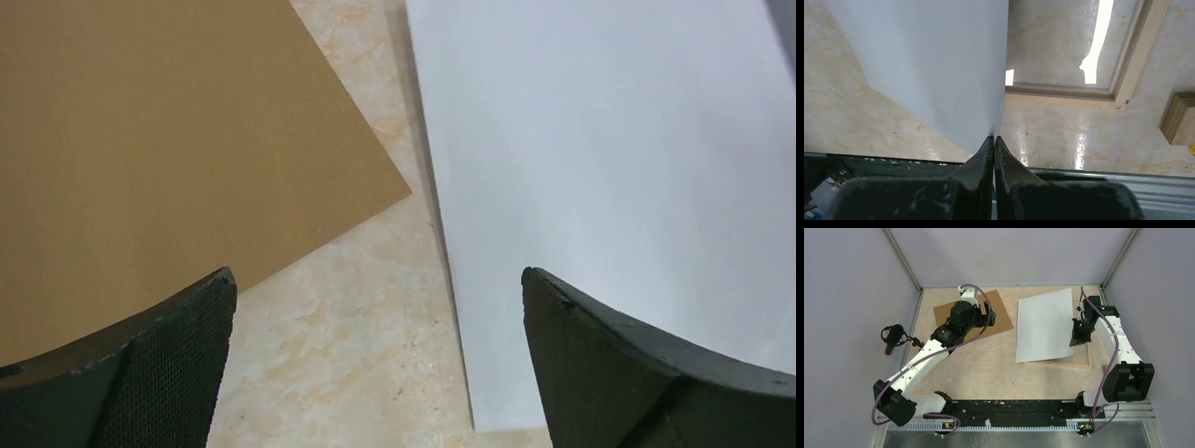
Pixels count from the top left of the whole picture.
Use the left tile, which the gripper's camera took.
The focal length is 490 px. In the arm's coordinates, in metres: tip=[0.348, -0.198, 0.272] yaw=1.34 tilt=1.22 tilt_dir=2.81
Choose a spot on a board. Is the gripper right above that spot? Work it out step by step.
Board: pixel (83, 140)
Where the gripper would land: (291, 346)
Offset right in the picture ≈ -0.170 m
Offset up in the picture ≈ 0.151 m
Picture right, in the arm's axes = (cos(yaw), sin(yaw)) = (cos(1.34), sin(1.34)) = (0.229, 0.973)
Picture up, in the arm's axes = (-sin(yaw), cos(yaw)) = (-0.973, 0.229)
Move = offset right × picture right + offset up × picture up = -0.170 × (0.229, 0.973) + 0.151 × (-0.973, 0.229) = (-0.186, -0.131) m
Goal = tip + move = (0.348, -0.198) + (-0.186, -0.131) = (0.162, -0.329) m
Length of the move = √((-0.186)² + (-0.131)²) = 0.228 m
Lined up (within 0.02 m)? 0.228 ≥ 0.02, so no
